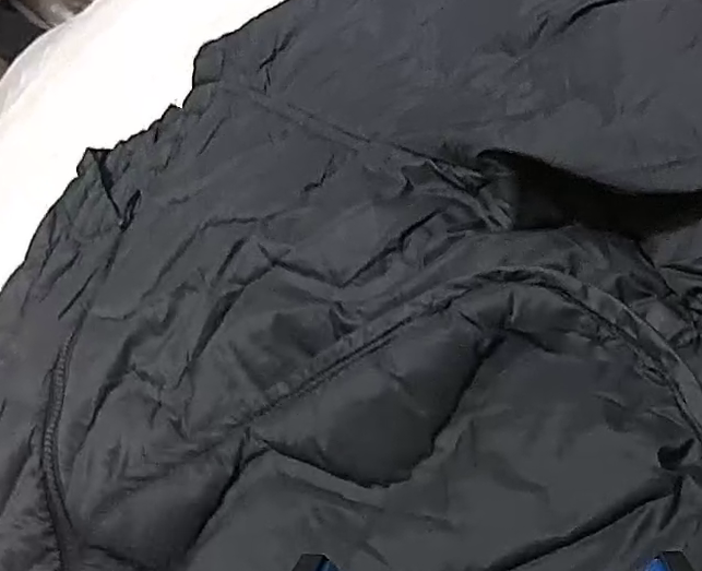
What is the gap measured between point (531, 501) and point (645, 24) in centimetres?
15.4

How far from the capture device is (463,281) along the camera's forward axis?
0.640 feet

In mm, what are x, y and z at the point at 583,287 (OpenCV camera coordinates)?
(62, 0, 174)

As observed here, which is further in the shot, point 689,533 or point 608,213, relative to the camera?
point 608,213

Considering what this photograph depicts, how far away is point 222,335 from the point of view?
251 millimetres

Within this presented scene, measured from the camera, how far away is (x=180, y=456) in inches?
9.43

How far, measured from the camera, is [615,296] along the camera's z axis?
0.551ft

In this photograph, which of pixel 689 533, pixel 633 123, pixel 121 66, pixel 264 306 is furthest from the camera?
pixel 121 66

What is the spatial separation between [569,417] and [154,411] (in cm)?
17.1

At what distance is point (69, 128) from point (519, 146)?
71.3cm

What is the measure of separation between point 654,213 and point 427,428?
0.087 meters

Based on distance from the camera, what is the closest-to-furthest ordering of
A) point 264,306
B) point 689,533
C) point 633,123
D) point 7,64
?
1. point 689,533
2. point 633,123
3. point 264,306
4. point 7,64

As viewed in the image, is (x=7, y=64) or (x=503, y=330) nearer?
(x=503, y=330)

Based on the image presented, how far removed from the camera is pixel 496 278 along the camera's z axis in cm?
19.0

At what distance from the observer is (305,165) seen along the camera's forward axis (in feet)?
0.845

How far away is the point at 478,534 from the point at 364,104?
0.167m

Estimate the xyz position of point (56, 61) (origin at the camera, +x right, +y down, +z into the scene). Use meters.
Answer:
(-0.586, -0.444, 1.178)

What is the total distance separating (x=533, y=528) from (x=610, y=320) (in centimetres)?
5.8

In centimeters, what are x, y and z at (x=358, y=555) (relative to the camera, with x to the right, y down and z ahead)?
(0.0, 7.3, 17.4)

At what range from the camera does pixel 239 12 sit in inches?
22.70

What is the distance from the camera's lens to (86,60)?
0.958 meters

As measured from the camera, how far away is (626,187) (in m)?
0.164

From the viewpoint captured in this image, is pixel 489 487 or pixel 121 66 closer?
pixel 489 487
